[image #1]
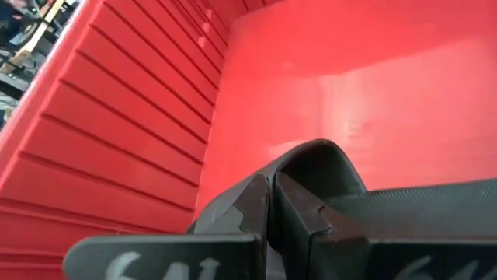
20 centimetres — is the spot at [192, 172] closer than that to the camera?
No

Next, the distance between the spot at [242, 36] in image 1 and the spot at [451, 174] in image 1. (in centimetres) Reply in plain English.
distance from the spot at [242, 36] in image 1 to the spot at [451, 174] in image 1 is roughly 37 centimetres

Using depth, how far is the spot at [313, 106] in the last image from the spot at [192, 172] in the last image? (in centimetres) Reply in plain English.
Measured point to point, the spot at [313, 106] in the last image and the spot at [192, 172] in the last image are 18 centimetres apart.

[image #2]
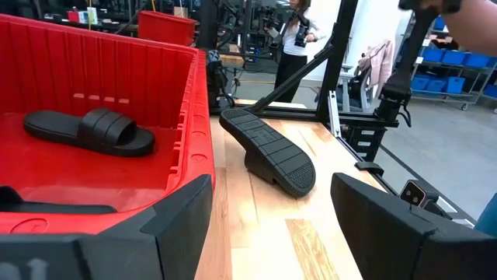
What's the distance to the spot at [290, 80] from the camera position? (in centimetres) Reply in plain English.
The distance between the lens and the spot at [290, 80] is 77 centimetres.

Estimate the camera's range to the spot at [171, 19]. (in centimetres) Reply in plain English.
The range from the camera to the spot at [171, 19] is 216 centimetres.

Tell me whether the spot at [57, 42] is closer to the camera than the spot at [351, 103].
Yes

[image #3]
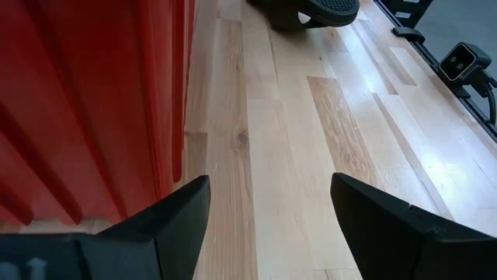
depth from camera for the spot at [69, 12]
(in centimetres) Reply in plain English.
The camera sees the spot at [69, 12] at a depth of 8 centimetres.

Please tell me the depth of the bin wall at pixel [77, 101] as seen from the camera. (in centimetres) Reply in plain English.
The depth of the bin wall at pixel [77, 101] is 11 centimetres.

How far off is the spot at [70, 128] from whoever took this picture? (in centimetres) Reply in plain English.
The distance between the lens and the spot at [70, 128] is 12 centimetres.

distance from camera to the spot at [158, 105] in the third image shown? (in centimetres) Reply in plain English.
The scene depth at the spot at [158, 105] in the third image shown is 11 centimetres.

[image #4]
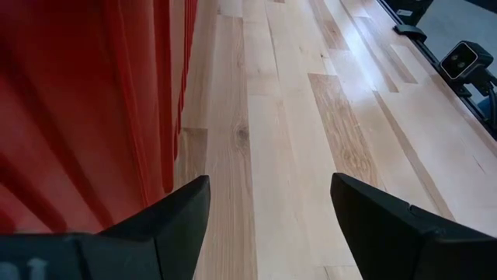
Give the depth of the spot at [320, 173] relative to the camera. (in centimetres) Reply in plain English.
The camera's distance to the spot at [320, 173] comes out to 25 centimetres.

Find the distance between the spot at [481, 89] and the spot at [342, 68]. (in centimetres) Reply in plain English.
The real-world distance between the spot at [481, 89] and the spot at [342, 68] is approximately 20 centimetres.

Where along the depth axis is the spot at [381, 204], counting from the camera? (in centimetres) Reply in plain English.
In this image, the depth of the spot at [381, 204] is roughly 7 centimetres.

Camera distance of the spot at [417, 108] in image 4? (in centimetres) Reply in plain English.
The spot at [417, 108] in image 4 has a depth from the camera of 34 centimetres.

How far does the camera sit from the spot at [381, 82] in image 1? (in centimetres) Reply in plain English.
The camera sees the spot at [381, 82] in image 1 at a depth of 28 centimetres.

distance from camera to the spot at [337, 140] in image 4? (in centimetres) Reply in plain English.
The depth of the spot at [337, 140] in image 4 is 28 centimetres.

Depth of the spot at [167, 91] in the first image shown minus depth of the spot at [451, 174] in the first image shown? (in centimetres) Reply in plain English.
The depth of the spot at [167, 91] in the first image shown exceeds that of the spot at [451, 174] in the first image shown by 10 centimetres.

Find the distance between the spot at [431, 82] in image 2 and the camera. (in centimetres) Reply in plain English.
The camera sees the spot at [431, 82] in image 2 at a depth of 437 centimetres.

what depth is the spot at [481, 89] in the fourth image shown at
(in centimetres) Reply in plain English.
The spot at [481, 89] in the fourth image shown is at a depth of 36 centimetres.

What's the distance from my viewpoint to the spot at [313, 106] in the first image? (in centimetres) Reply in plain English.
The depth of the spot at [313, 106] in the first image is 32 centimetres.

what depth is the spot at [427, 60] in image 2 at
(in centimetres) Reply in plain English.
Seen from the camera, the spot at [427, 60] in image 2 lies at a depth of 424 centimetres.

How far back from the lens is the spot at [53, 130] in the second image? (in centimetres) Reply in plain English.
The spot at [53, 130] in the second image appears at a camera distance of 49 centimetres.

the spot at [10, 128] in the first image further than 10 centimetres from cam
Yes

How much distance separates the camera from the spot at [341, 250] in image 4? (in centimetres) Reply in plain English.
Along the camera's viewing axis, the spot at [341, 250] in image 4 is 21 centimetres out.

